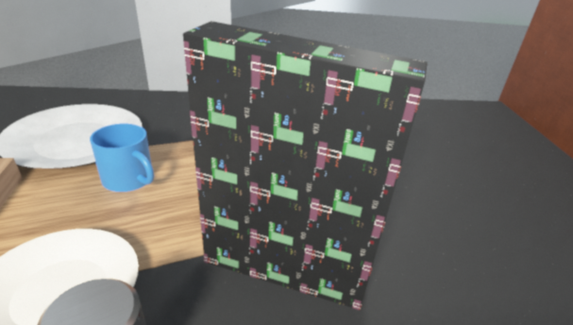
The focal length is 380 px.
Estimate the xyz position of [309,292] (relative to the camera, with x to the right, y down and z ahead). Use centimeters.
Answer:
(2.9, 16.0, 46.2)

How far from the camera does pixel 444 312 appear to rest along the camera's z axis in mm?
452

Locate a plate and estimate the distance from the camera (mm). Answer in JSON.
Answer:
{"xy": [34, 283], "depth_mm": 458}

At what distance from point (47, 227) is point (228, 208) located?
11.15 inches

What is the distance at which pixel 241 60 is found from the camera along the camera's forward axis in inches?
13.03

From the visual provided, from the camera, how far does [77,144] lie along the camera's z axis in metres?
0.70

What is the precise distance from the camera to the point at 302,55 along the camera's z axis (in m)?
0.31

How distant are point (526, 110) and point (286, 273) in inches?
32.10

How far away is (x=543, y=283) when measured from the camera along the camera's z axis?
496mm

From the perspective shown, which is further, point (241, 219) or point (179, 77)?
point (179, 77)

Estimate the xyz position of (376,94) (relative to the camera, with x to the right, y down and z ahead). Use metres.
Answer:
(0.073, -0.055, 0.304)

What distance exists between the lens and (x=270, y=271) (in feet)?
1.53

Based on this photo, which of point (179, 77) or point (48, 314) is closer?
point (48, 314)

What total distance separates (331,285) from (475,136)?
587mm

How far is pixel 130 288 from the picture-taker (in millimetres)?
336

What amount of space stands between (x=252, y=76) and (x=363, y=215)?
17.0 centimetres

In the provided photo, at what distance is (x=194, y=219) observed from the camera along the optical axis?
1.855ft

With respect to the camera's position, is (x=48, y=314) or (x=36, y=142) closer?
(x=48, y=314)

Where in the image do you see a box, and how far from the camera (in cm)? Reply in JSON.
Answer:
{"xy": [296, 154], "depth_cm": 36.1}
